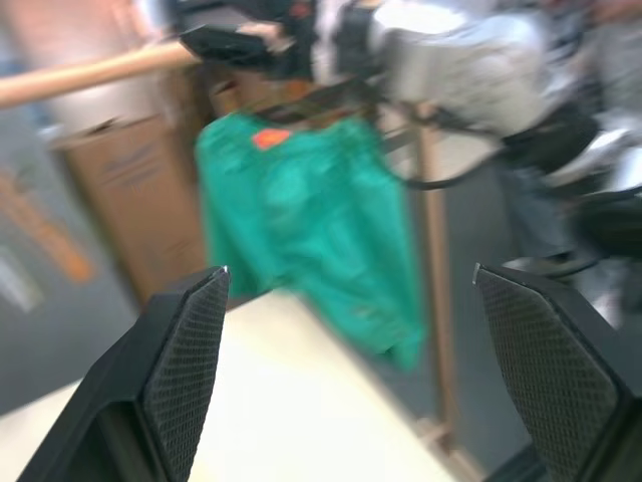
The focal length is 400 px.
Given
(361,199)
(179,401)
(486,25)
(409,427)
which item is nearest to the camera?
(179,401)

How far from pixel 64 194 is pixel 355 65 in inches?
31.62

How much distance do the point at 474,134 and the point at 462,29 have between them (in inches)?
2.79

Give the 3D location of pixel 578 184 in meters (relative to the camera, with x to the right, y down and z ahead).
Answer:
(0.188, -0.043, 0.286)

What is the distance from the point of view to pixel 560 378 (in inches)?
2.80

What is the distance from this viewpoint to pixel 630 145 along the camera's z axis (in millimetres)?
279

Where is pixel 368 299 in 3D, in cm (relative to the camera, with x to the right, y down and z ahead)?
(5.6, 6.7, 46.3)

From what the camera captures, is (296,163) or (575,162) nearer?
(575,162)

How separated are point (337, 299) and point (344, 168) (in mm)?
153

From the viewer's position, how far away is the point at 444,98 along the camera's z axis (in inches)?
10.15

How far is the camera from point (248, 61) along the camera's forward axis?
12.41 inches

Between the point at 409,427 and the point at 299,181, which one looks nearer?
the point at 409,427

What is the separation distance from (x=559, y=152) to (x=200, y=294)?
28.1 centimetres

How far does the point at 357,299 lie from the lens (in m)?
0.47

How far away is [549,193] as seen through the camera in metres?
0.30

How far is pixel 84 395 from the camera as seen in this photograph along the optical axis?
60 mm

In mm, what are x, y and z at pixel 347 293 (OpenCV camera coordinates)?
(31, 60, 466)

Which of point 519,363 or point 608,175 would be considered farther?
point 608,175

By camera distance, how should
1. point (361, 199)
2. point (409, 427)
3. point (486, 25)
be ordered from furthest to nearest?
point (361, 199) → point (409, 427) → point (486, 25)

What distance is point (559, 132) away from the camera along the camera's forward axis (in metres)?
0.27

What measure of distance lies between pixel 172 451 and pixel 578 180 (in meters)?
0.31

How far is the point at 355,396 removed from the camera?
1.187 feet
